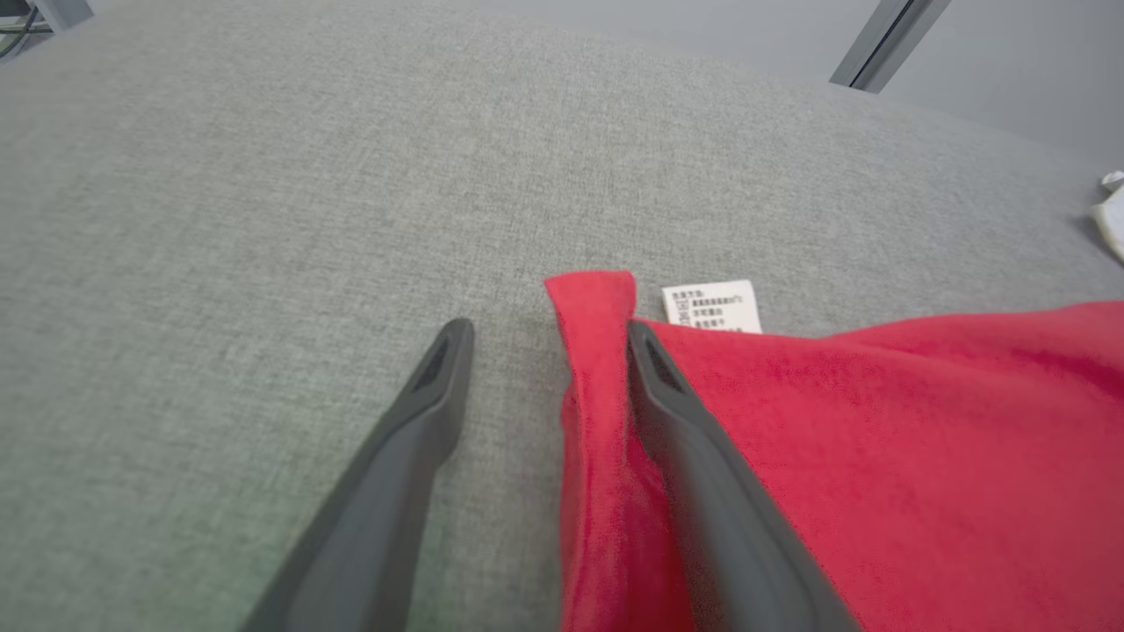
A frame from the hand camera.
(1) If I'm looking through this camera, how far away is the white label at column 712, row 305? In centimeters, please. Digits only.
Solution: 12.4
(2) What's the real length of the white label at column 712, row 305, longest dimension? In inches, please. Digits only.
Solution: 1.1
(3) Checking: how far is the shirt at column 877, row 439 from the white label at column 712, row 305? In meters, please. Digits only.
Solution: 0.051
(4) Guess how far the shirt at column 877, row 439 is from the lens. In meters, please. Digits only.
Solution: 0.103
